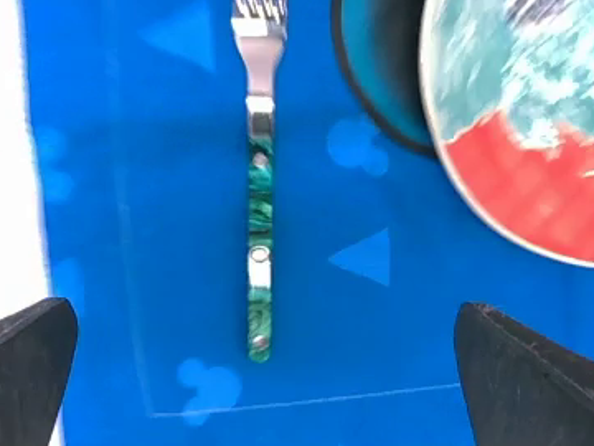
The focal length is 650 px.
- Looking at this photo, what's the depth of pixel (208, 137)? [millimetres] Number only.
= 311
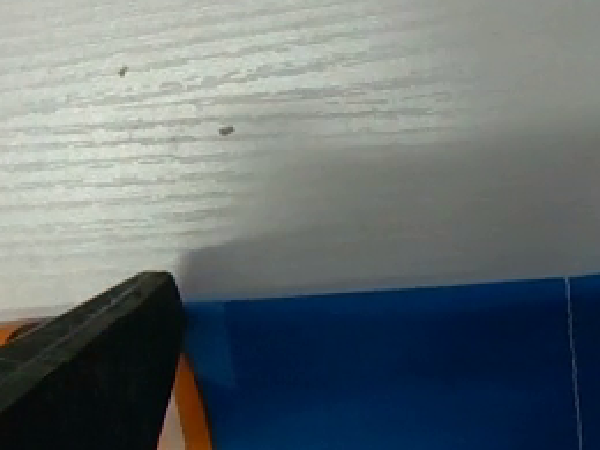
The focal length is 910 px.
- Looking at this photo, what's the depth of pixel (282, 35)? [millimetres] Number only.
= 149
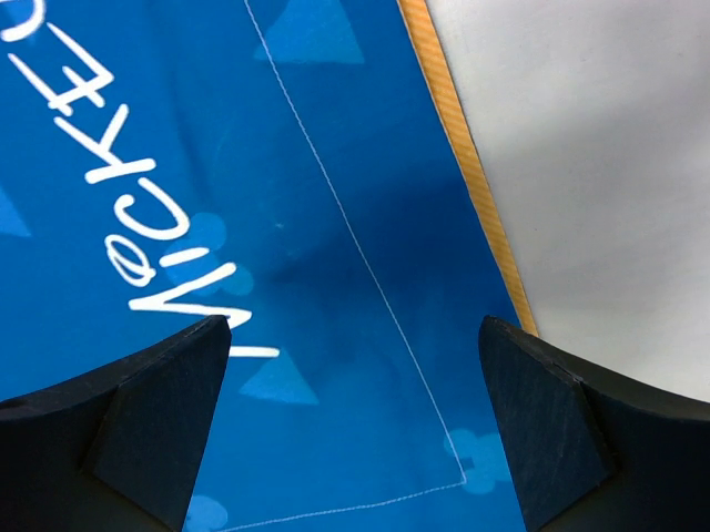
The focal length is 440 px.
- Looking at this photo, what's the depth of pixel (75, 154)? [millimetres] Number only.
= 164
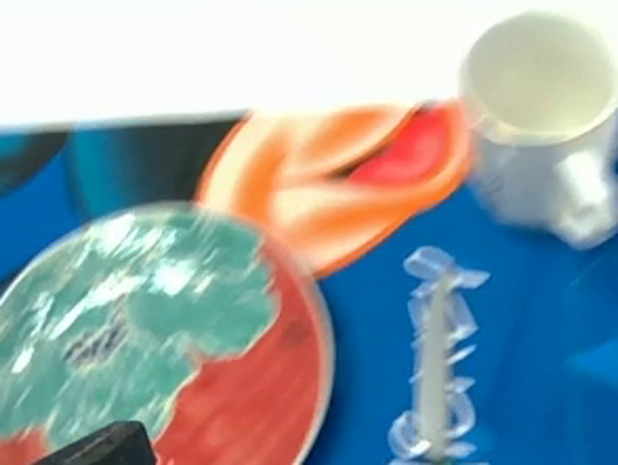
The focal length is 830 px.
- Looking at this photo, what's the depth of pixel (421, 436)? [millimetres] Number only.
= 435
